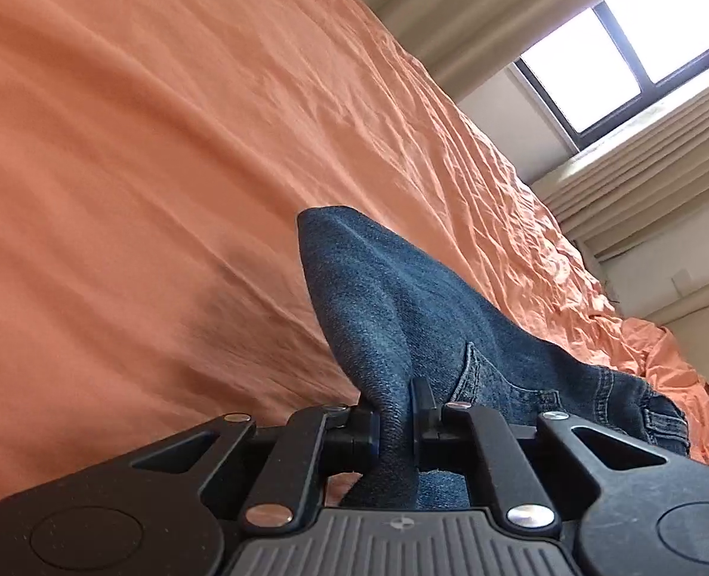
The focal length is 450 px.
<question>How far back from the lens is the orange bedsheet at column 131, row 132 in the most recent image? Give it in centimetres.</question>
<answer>22.6</answer>
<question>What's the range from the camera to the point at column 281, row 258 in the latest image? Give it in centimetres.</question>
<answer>28.3</answer>
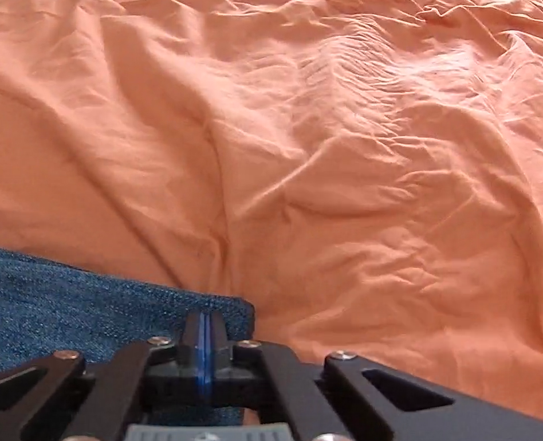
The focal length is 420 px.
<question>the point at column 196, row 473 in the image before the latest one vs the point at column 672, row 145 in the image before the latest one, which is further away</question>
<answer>point at column 672, row 145 in the image before the latest one</answer>
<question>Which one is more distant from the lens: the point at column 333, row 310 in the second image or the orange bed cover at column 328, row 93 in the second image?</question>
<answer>orange bed cover at column 328, row 93 in the second image</answer>
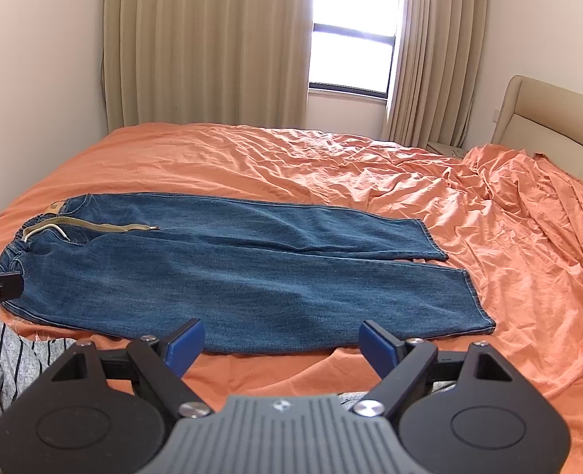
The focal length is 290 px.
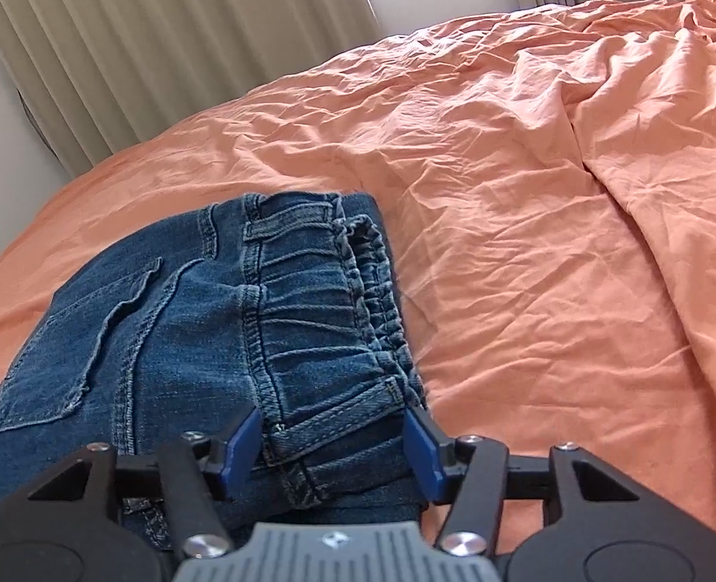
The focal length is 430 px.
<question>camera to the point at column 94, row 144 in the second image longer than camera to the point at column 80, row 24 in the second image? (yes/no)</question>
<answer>no</answer>
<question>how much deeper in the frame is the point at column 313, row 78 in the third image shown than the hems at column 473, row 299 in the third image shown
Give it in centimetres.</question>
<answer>133.4</answer>
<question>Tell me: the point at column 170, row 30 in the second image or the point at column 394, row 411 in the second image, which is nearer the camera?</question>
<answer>point at column 394, row 411 in the second image</answer>
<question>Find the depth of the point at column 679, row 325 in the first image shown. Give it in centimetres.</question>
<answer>142.1</answer>
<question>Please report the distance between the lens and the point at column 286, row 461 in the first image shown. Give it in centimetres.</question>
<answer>7.9</answer>
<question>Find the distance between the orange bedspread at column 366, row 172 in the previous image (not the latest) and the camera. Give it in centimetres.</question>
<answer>92.4</answer>
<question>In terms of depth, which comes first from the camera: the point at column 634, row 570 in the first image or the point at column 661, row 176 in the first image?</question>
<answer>point at column 634, row 570 in the first image</answer>
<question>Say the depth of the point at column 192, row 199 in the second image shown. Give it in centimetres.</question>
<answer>17.8</answer>
